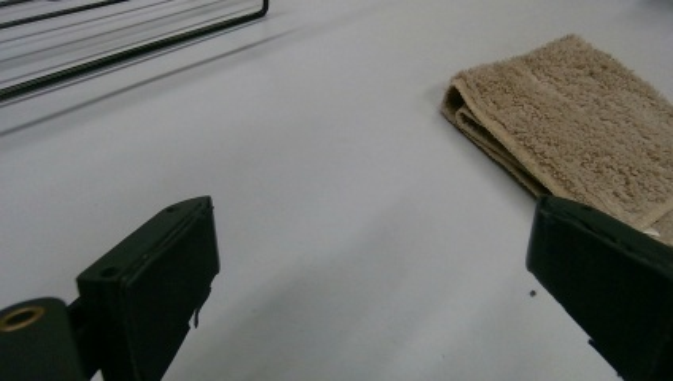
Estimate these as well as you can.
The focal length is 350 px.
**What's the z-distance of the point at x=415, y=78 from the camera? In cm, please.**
22.5

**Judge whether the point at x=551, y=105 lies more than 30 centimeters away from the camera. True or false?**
false

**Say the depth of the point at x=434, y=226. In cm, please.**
16.0

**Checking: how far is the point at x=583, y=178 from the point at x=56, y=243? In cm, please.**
23.5

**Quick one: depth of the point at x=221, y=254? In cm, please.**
14.0

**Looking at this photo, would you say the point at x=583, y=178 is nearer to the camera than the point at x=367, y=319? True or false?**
false

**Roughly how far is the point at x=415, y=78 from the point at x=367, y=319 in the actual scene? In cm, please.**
15.9

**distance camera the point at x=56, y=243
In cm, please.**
13.5

